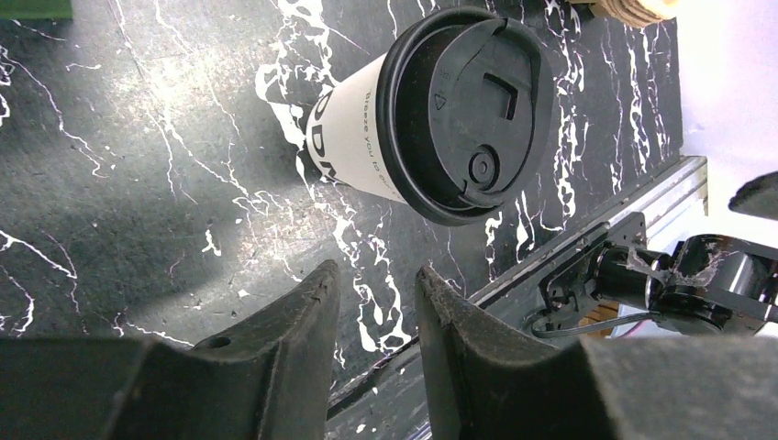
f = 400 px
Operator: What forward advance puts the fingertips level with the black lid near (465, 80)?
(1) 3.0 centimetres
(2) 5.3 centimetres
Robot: (2) 5.3 centimetres
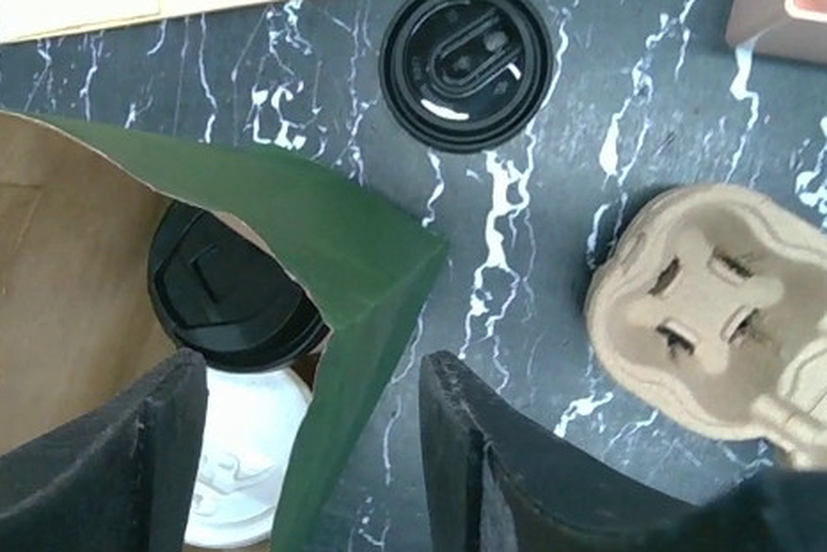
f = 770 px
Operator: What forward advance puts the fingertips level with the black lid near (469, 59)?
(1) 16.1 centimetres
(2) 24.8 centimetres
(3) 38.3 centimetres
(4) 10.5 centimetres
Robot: (2) 24.8 centimetres
